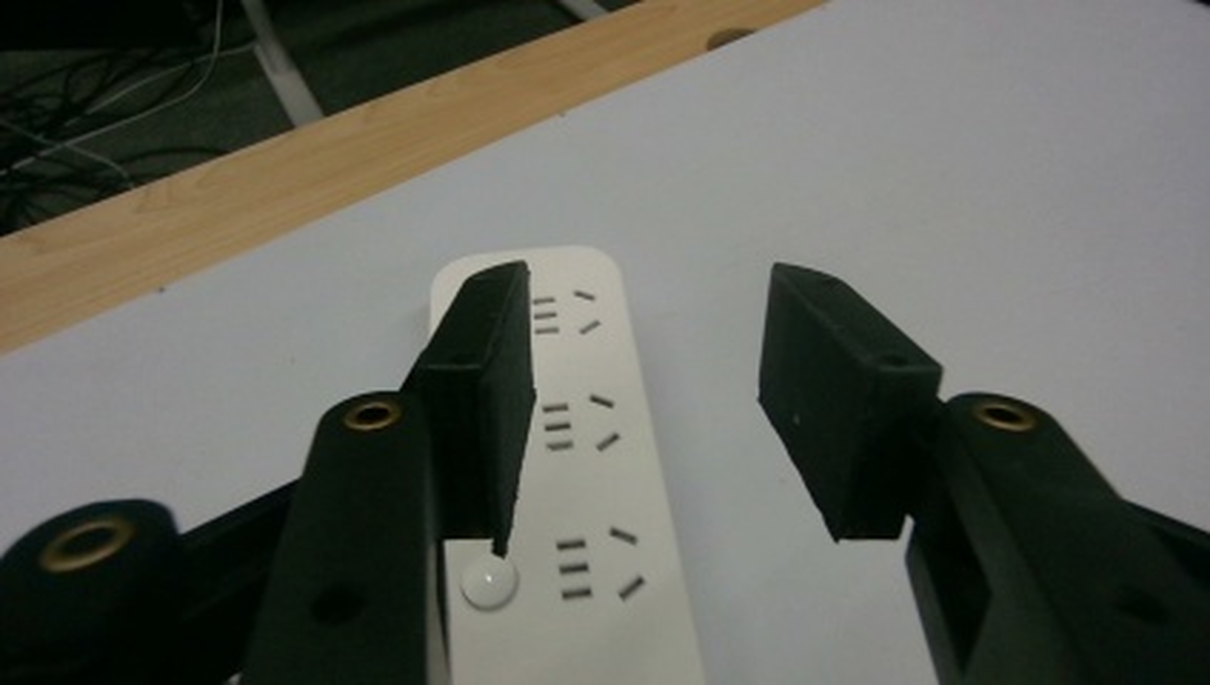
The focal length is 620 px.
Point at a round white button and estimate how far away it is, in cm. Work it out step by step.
Position in the image: (489, 586)
Endpoints: (460, 582), (517, 582)
Apparent span = 517 - 460 = 57 px
Physical span ≈ 1.5 cm
Distance from the camera = focal length · physical span / apparent span = 620 · 1.5 / 57 = 16.3 cm
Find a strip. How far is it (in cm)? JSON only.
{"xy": [572, 472], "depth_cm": 18.3}
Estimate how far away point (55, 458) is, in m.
0.21
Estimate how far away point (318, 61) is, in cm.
157.4
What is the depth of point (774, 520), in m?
0.20
